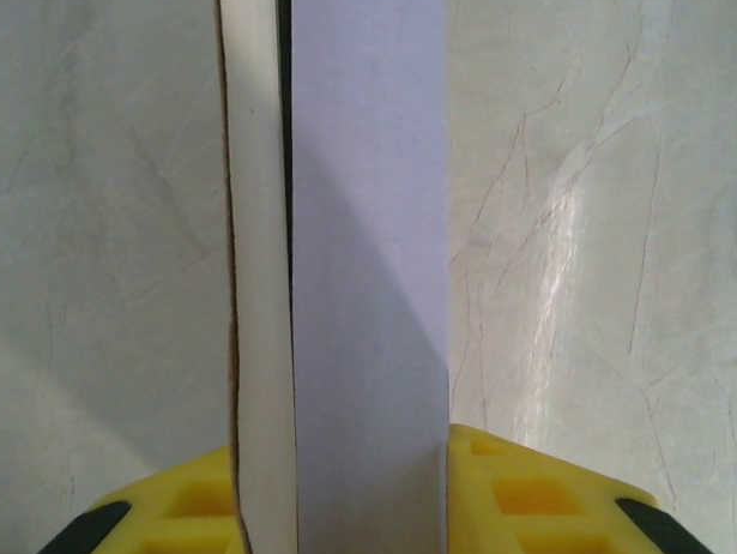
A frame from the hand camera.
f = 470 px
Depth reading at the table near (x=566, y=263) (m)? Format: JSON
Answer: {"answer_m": 0.220}
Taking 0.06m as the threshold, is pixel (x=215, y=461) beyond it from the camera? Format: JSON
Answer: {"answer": true}
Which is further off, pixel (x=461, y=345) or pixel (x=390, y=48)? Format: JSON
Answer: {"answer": "pixel (x=461, y=345)"}
